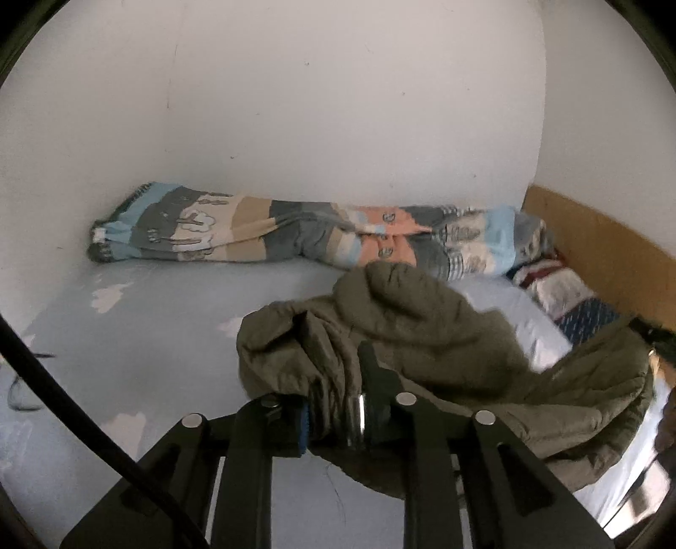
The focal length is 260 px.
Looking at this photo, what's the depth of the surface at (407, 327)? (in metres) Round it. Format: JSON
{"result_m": 0.41}

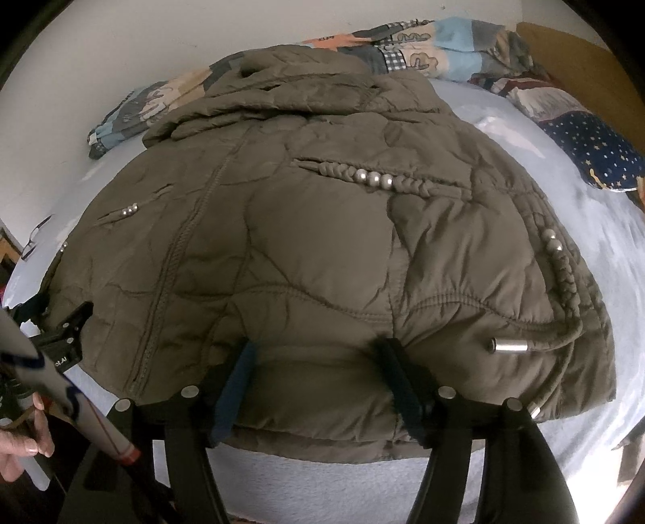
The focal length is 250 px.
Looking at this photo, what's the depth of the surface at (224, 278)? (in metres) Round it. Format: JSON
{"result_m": 0.14}

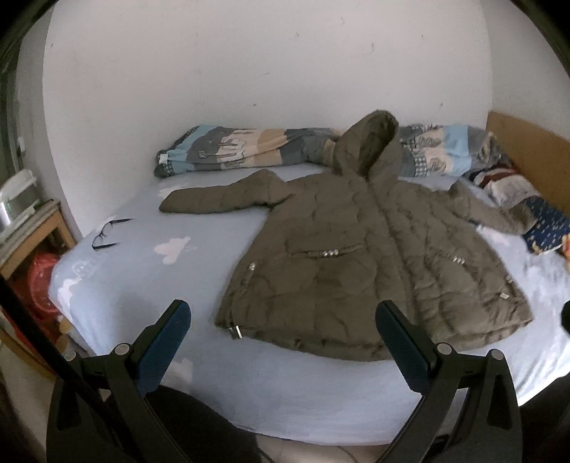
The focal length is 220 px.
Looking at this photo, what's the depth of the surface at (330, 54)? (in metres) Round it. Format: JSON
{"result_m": 0.90}

